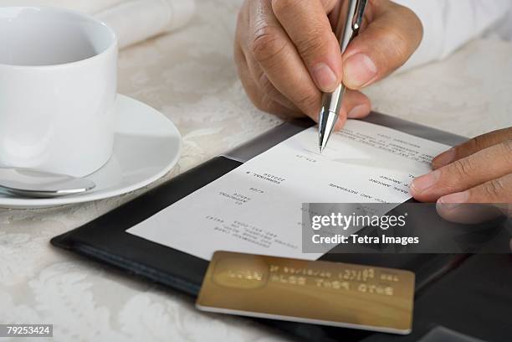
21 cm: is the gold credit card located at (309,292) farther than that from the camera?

Yes.

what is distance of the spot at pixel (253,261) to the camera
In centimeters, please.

About 47.1 cm.

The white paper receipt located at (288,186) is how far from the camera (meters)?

About 0.533 m.

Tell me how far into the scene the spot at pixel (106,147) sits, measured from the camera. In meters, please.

About 0.539 m.

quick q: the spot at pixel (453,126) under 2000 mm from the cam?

Yes.

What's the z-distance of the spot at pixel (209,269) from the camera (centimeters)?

About 46.6 cm.

